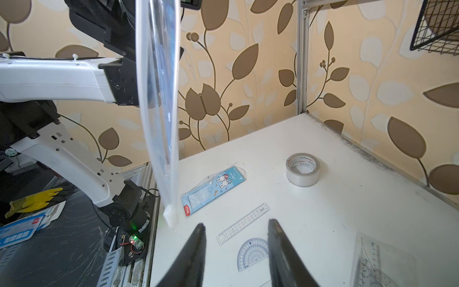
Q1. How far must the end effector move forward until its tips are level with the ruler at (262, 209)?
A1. 26.2 cm

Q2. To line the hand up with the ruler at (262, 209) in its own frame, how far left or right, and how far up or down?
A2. Right 7.8 cm, then down 27.8 cm

